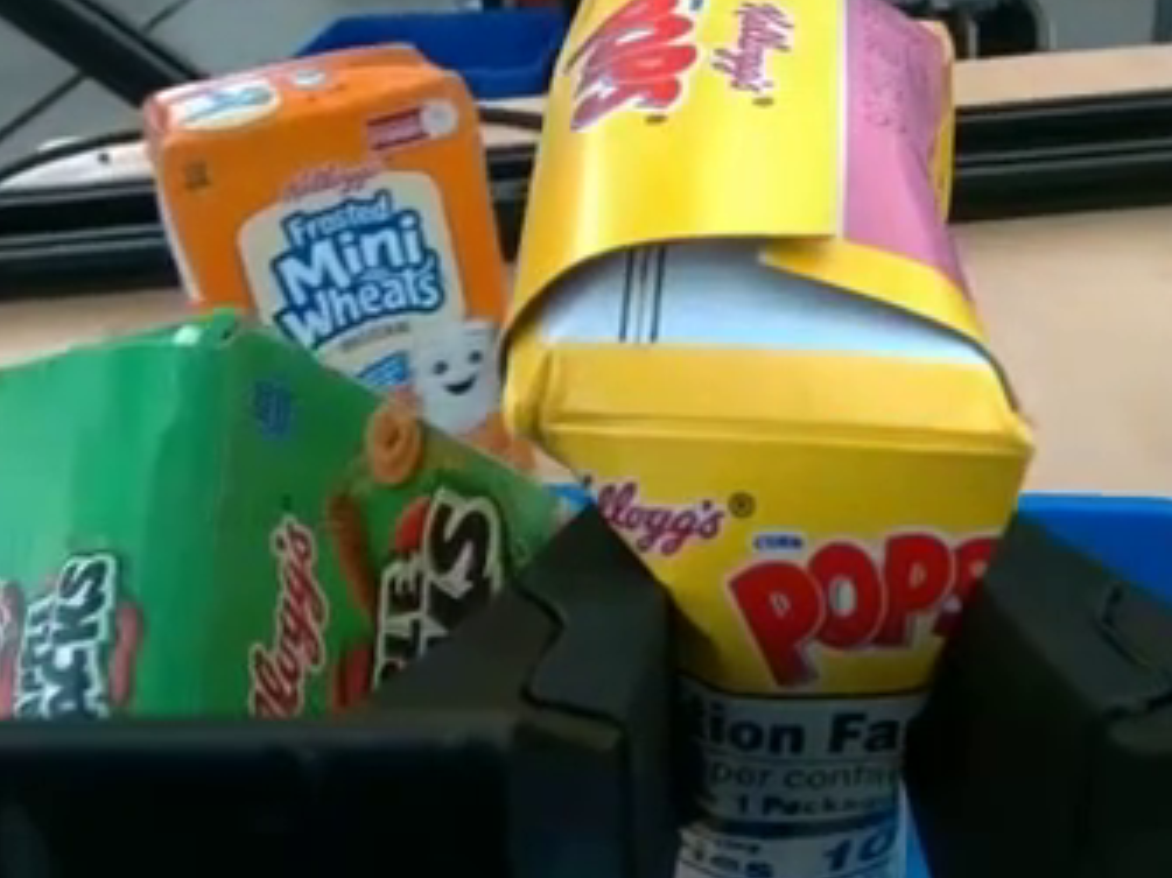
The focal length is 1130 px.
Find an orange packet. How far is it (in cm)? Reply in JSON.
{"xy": [316, 152], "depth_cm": 26.4}
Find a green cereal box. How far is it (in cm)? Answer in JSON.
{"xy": [145, 596], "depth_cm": 8.4}
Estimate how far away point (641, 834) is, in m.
0.065
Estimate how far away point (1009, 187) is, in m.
0.435
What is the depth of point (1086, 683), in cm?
6.0
